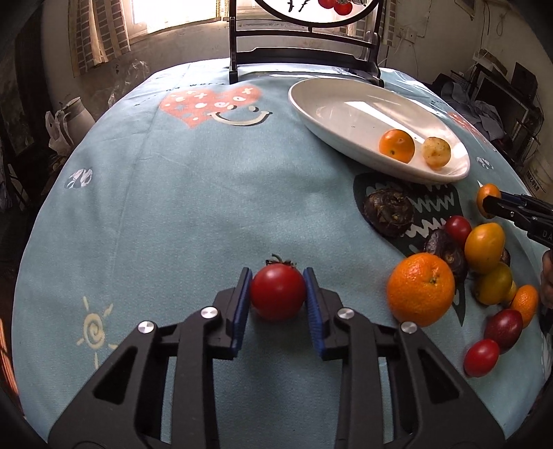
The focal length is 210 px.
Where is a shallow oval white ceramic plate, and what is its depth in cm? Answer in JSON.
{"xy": [348, 114], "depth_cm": 25.9}
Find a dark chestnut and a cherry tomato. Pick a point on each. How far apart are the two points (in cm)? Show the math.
Dark chestnut: at (389, 209), depth ≈ 14.4 cm
Cherry tomato: at (277, 289), depth ≈ 10.0 cm
Difference across the image ≈ 9.4 cm
Depth difference = 14.4 - 10.0 = 4.4 cm
Straight-line distance = sqrt(difference across the image^2 + depth difference^2) = sqrt(9.4^2 + 4.4^2) = 10.4 cm
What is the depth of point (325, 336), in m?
0.071
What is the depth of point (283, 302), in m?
0.099
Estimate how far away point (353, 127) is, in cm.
23.6
